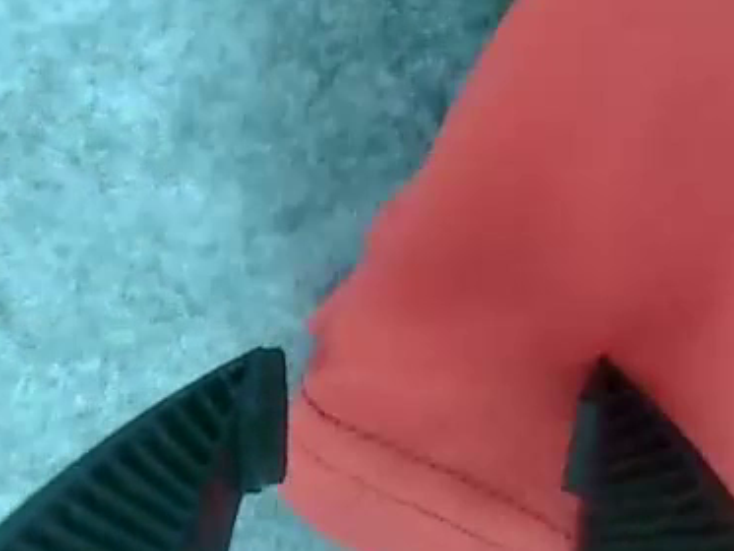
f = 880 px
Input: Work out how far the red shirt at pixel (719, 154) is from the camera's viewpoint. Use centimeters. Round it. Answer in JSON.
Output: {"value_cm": 11}
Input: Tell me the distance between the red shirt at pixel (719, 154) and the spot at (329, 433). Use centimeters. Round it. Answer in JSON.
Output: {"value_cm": 7}
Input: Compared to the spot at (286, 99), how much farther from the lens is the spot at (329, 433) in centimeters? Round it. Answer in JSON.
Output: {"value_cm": 2}
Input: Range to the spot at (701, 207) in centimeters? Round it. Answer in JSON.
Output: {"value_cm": 12}
